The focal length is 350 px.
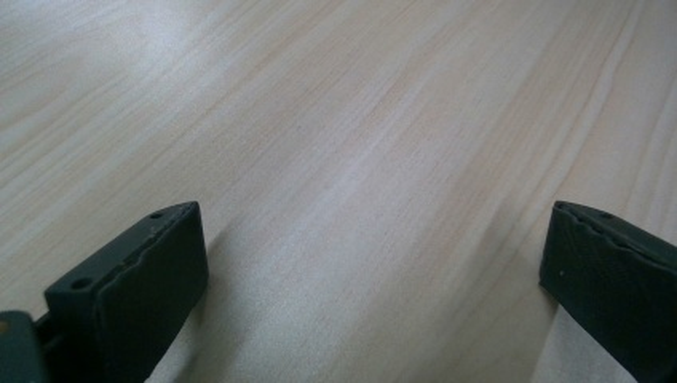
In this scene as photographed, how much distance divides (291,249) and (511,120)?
0.293 feet

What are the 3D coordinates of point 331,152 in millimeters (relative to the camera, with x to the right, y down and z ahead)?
(-3, -13, 118)

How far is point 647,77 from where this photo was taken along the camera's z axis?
130 millimetres

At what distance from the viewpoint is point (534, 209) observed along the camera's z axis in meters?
0.11

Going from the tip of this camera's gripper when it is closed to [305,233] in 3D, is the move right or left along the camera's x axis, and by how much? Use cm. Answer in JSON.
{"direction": "left", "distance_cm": 2.0}

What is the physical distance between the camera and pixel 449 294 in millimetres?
98

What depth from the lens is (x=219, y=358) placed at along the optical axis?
91 mm

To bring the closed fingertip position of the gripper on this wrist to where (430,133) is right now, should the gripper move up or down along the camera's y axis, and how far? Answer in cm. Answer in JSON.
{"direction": "up", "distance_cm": 2.8}

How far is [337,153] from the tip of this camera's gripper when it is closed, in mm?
23

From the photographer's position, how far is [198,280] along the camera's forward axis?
86 millimetres

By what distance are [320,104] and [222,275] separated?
0.07 meters

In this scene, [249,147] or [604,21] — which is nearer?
[249,147]

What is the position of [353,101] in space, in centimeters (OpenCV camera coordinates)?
(0.5, -3.3, 12.7)

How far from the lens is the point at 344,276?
100 millimetres

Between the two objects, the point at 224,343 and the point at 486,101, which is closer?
the point at 224,343

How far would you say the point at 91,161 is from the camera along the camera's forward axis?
0.381 ft

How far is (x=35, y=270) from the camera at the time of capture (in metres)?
0.10

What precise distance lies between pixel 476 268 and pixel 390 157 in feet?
0.14

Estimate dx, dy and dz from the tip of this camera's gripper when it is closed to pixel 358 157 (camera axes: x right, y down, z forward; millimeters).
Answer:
(-3, -19, 4)

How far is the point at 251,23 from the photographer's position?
0.14 m

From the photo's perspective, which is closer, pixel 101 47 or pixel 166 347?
pixel 166 347

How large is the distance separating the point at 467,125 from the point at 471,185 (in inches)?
0.95

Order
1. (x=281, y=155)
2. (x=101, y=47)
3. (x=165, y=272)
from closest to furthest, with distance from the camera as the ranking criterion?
(x=165, y=272), (x=281, y=155), (x=101, y=47)

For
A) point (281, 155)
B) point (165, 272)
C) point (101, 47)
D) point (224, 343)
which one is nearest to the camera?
point (165, 272)

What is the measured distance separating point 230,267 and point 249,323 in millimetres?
17

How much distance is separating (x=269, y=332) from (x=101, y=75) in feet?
0.38

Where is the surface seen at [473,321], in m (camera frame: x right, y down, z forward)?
(0.037, 0.036, 0.094)
